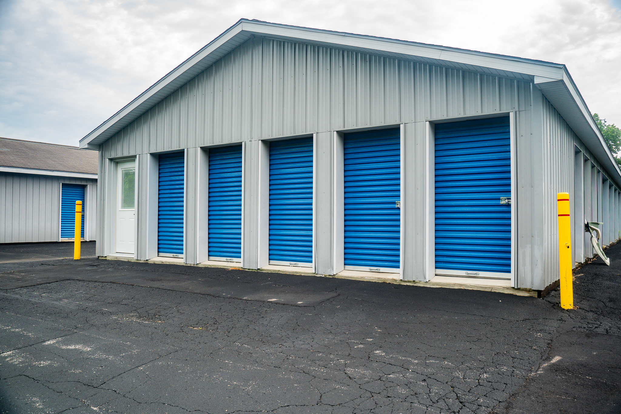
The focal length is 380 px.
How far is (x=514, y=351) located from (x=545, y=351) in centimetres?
28

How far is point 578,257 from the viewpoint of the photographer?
9586mm

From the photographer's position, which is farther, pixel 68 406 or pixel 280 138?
pixel 280 138

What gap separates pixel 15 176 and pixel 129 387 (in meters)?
18.8

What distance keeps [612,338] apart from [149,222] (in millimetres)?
10055

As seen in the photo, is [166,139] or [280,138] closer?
[280,138]

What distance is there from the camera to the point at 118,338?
13.1ft

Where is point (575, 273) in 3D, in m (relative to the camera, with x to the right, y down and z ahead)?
(5.73, 1.44, 8.17)

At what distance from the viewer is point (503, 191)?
6496 millimetres

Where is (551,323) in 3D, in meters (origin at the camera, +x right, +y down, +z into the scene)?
(2.74, 1.33, 4.31)

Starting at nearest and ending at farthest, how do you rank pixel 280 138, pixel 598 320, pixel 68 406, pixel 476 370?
pixel 68 406 < pixel 476 370 < pixel 598 320 < pixel 280 138

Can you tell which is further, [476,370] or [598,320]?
[598,320]

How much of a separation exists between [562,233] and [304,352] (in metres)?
3.75

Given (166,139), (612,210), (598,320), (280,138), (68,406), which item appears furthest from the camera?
(612,210)

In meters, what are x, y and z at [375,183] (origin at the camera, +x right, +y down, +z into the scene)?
(1.31, -0.47, 7.64)

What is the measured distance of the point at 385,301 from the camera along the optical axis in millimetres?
5449

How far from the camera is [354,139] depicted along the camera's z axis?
7.85 m

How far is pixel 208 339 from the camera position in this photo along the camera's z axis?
3.97 meters

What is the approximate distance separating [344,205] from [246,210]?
2.33 m

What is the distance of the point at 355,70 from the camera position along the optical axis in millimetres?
7531

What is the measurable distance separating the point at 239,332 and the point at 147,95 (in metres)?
8.14

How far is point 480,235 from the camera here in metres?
6.65

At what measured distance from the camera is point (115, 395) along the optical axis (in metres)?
2.74
